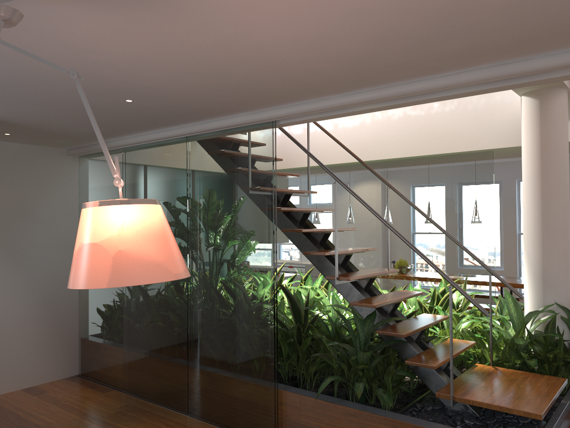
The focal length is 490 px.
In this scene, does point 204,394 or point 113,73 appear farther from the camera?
point 204,394

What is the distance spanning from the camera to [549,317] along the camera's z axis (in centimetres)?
369

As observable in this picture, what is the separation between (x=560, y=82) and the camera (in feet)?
11.9

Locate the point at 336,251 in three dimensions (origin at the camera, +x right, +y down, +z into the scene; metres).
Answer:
(0.36, 0.26, 3.42)

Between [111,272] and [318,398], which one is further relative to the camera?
[318,398]

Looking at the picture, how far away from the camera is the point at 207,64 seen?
244cm

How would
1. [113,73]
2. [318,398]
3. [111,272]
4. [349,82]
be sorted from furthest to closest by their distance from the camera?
[318,398]
[349,82]
[113,73]
[111,272]

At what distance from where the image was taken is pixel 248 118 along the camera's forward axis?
11.5 feet

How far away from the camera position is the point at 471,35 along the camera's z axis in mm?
2088

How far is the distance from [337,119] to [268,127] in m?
2.55

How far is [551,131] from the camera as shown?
3.75 m

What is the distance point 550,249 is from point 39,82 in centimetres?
365

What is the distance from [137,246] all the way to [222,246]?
243cm

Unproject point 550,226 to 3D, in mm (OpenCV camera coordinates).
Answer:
(2009, 95, 3739)

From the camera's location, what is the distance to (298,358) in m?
3.93

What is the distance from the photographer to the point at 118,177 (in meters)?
1.50

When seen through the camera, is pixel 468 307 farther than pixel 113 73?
Yes

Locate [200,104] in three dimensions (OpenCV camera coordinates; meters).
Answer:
(-0.56, -0.72, 3.25)

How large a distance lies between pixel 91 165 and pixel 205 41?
3.34 metres

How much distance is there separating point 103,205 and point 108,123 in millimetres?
2680

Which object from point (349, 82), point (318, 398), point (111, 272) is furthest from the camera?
point (318, 398)

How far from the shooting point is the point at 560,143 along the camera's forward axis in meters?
3.75

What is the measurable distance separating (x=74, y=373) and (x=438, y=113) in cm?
464
